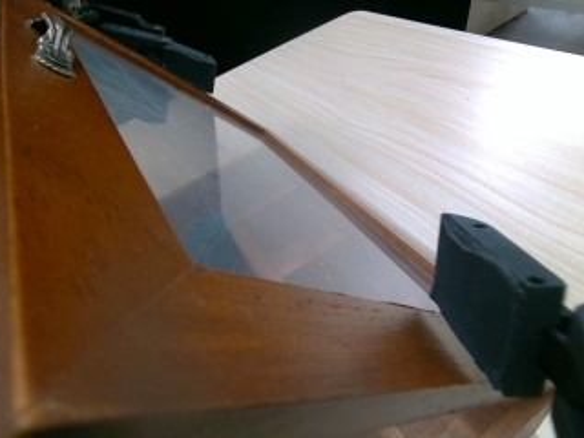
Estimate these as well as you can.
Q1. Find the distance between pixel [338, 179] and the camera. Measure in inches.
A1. Somewhere near 14.3 inches.

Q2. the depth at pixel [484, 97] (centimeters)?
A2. Somewhere near 40.3 centimeters.

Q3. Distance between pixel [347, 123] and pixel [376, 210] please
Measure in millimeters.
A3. Best guess: 141 millimeters.

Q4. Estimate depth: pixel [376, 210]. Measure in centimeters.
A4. It's about 32.4 centimeters away.

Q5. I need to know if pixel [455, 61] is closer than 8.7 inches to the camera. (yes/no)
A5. no

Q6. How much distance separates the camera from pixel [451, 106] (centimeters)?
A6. Looks like 40.4 centimeters.

